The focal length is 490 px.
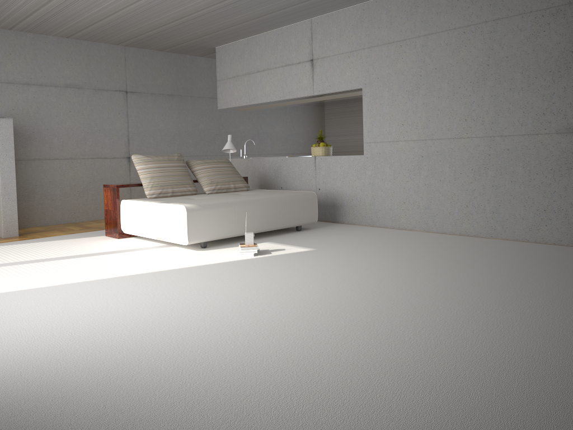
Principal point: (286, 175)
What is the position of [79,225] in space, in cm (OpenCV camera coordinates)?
(-340, 82, 811)

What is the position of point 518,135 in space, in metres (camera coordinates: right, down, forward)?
(2.58, -0.45, 5.50)

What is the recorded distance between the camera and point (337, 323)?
3019 mm

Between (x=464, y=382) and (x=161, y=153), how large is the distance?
824cm

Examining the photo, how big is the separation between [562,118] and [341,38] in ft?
10.6

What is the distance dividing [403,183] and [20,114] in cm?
605

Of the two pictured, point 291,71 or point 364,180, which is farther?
point 291,71

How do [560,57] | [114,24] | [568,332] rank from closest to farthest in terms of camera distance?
[568,332], [560,57], [114,24]

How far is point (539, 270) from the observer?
4.18 metres

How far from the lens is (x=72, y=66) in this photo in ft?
27.8

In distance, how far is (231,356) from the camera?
101 inches

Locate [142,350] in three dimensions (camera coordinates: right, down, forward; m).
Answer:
(-0.78, 0.95, 2.68)

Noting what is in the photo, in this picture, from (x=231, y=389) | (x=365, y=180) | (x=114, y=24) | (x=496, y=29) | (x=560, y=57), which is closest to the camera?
(x=231, y=389)

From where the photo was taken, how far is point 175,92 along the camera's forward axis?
9.86m

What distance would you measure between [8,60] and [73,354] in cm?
667

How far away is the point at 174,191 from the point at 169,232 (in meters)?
1.18

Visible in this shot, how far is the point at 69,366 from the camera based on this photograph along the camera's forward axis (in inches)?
98.4

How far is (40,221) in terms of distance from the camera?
813 cm

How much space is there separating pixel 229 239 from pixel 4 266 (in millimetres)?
2476

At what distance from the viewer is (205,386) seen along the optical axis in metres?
2.23

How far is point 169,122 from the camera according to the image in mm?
9770

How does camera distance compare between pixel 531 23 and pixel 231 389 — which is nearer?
pixel 231 389

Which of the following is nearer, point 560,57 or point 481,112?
point 560,57
